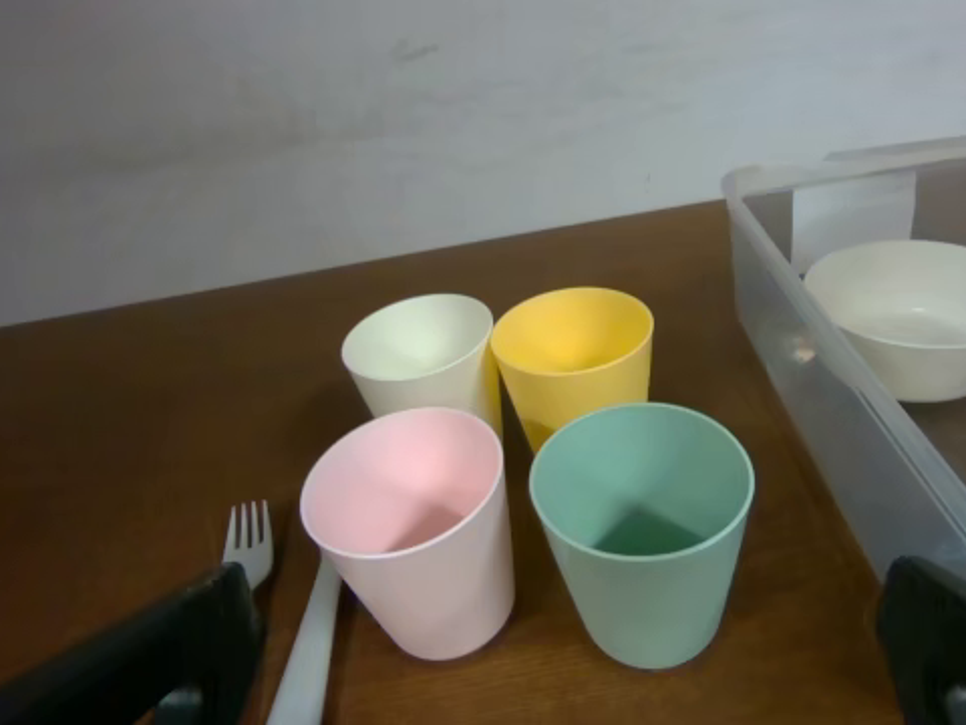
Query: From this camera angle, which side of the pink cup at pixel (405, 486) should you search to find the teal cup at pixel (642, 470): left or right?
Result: right
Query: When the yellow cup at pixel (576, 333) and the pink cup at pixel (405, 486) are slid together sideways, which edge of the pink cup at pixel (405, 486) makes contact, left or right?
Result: right
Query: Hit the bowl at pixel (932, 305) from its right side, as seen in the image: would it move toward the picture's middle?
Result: yes
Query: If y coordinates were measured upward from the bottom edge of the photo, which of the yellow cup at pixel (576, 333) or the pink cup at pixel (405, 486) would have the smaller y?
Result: the pink cup
